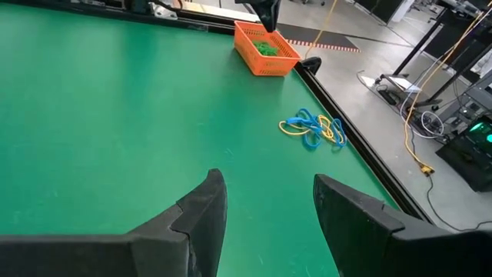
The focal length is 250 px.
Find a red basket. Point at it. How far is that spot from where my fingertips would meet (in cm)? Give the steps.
Where the fingertips would meet: at (274, 181), depth: about 10.9 cm
Red basket: at (267, 65), depth: about 53.7 cm
Forward = object depth - fingertip depth = 53.7 - 10.9 = 42.8 cm
Right of the fingertips: about 2.7 cm
Down from the fingertips: about -17.4 cm
Straight-line distance = sqrt(forward^2 + right^2 + down^2) = sqrt(42.8^2 + 2.7^2 + (-17.4)^2) = 46.3 cm
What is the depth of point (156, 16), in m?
0.566
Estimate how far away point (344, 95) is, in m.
2.479
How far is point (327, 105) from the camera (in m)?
0.552
